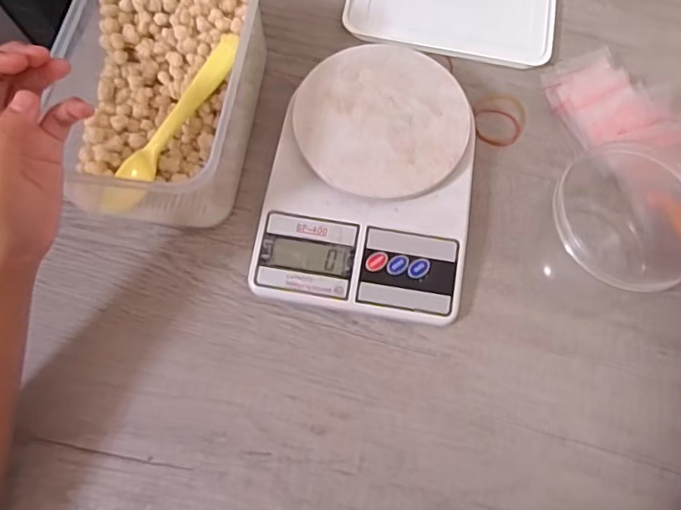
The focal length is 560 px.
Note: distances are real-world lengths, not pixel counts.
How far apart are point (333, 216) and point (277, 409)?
14.0 cm

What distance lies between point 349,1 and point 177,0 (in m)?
0.162

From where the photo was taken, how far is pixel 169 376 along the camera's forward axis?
0.406 m

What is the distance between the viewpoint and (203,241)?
435mm

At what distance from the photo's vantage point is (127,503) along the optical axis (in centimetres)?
38.3

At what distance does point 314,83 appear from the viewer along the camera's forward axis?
17.13 inches

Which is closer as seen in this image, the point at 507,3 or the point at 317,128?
the point at 317,128

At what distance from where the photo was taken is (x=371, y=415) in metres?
0.395

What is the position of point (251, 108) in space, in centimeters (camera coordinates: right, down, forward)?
(-7.2, -12.0, 44.6)

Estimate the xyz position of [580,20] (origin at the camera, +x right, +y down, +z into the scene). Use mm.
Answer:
(228, -223, 494)

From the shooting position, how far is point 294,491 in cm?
38.1

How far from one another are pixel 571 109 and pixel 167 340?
0.367 meters

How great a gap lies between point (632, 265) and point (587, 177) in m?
0.077

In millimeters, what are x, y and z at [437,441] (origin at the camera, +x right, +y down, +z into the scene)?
(67, 124, 390)

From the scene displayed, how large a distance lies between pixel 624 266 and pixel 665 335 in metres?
0.057

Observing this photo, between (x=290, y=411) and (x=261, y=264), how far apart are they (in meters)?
0.104

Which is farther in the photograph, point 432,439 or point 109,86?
point 109,86

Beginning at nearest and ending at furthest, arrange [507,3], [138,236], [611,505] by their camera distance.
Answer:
[611,505]
[138,236]
[507,3]

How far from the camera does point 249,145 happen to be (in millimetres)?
453

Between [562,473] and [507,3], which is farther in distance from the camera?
[507,3]

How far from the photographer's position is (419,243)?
41.0cm

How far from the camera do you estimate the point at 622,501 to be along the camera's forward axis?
381 mm

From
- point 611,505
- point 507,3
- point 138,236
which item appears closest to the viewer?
point 611,505
